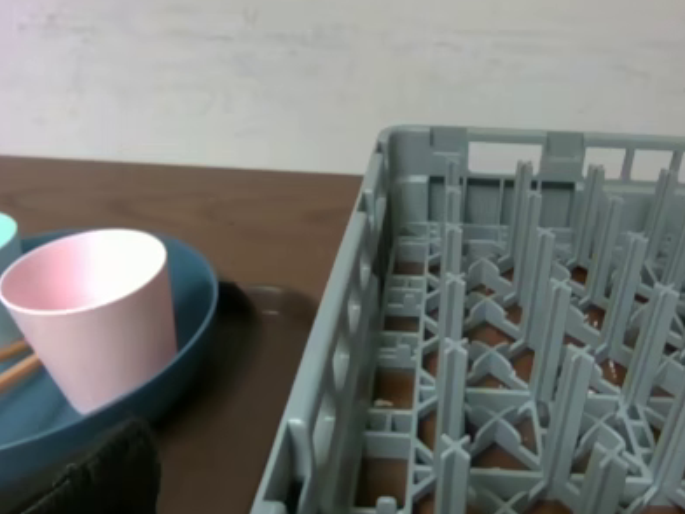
How wide should I open the fingers to get around the pink cup at column 86, row 287?
1. 0.153 m
2. 0.072 m
2.
Give me the depth of the pink cup at column 86, row 287.
1. 0.310 m
2. 0.553 m
1.
